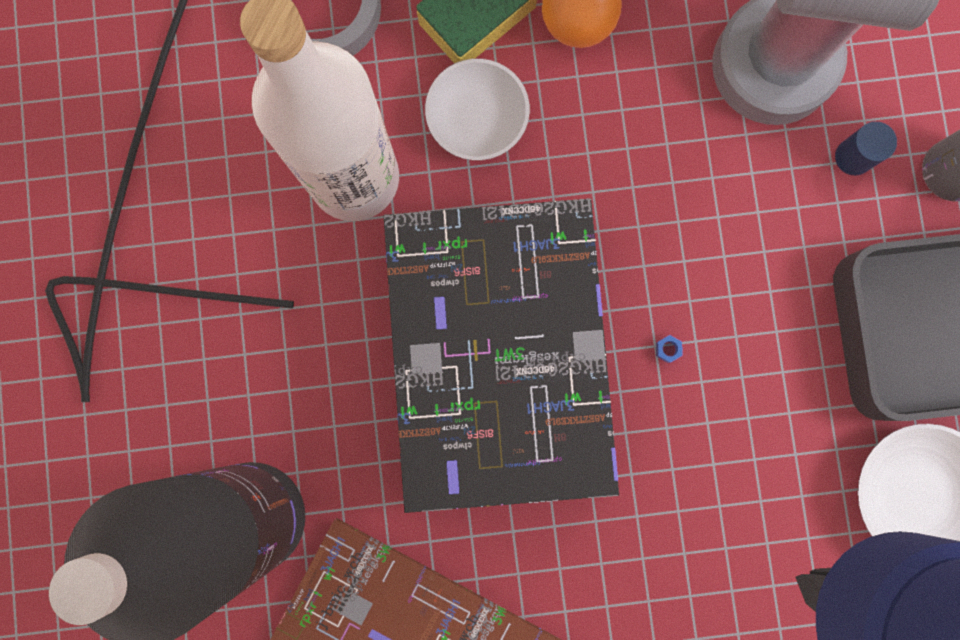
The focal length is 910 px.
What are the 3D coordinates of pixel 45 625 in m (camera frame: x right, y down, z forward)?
(-0.344, 0.242, 0.724)

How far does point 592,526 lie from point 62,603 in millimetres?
420

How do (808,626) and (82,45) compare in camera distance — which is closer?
(808,626)

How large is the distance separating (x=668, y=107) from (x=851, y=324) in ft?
0.76

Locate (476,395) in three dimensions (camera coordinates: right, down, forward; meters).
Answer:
(-0.003, 0.056, 0.677)

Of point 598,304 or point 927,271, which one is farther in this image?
point 927,271

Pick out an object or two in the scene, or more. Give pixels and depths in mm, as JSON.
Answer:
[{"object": "bottle", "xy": [176, 550], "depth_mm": 475}, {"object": "bowl", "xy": [913, 483], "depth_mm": 730}]

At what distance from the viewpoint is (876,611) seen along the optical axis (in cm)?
35.9

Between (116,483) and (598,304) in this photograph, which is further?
(116,483)

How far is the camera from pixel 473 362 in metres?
0.68

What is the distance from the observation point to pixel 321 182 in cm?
63.3

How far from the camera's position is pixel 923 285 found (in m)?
0.75

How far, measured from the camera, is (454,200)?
0.76 m

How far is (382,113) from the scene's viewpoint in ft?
2.52

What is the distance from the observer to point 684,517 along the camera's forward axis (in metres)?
0.73

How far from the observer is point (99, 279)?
746mm

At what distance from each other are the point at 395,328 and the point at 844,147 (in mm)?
392

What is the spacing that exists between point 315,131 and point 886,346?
48.9 centimetres
